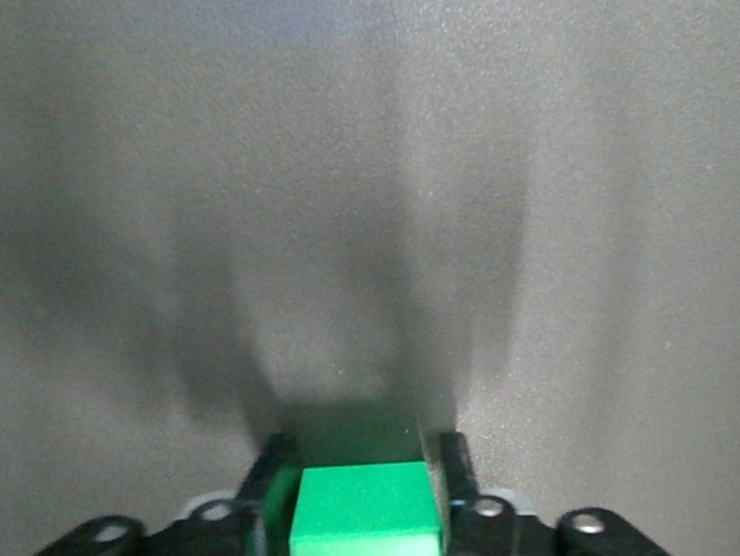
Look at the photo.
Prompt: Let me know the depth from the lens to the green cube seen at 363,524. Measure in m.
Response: 0.134

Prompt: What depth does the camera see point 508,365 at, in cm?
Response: 15.7

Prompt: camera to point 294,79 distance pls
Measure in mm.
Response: 138

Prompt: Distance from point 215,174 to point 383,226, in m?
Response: 0.044

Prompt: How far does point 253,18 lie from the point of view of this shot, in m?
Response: 0.134

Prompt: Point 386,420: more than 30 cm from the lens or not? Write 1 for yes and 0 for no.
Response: 0

